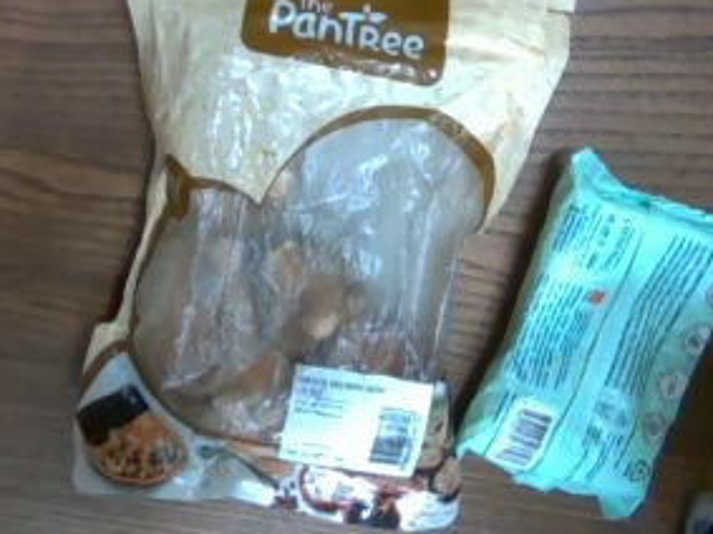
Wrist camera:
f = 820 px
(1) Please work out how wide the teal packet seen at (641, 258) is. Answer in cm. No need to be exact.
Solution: My estimate is 7 cm.
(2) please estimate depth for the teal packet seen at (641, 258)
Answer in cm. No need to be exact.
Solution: The teal packet seen at (641, 258) sits about 29 cm away.
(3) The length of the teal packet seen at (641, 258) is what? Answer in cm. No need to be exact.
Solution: Somewhere around 12 cm.
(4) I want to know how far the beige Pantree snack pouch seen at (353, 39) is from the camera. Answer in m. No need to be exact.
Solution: I'd estimate 0.28 m.
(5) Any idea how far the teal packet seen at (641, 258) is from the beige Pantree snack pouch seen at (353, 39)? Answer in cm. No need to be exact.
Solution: Around 13 cm, point to point.
